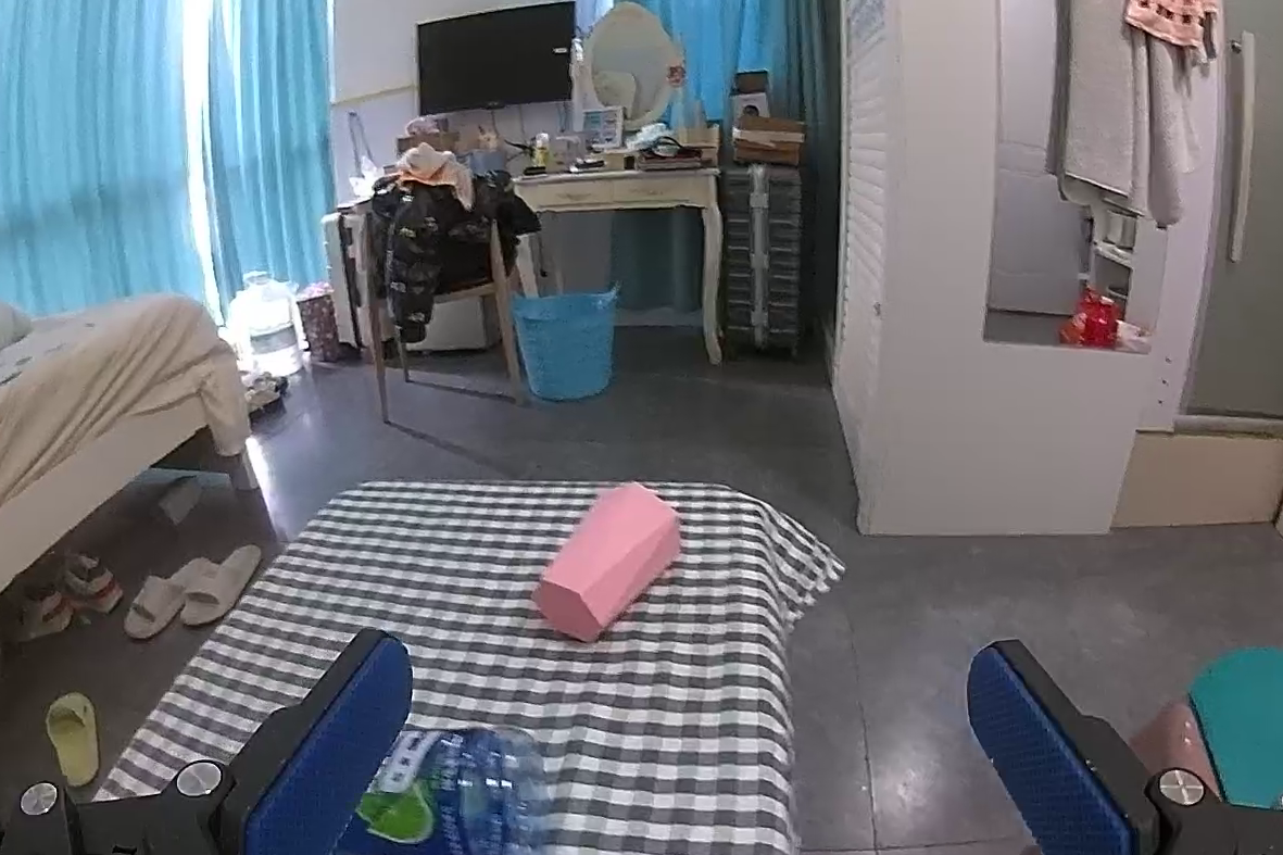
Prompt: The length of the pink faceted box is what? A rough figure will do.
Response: It comes to about 11 cm.

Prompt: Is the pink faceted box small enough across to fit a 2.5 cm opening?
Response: no

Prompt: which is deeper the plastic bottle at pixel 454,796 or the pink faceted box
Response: The pink faceted box is more distant.

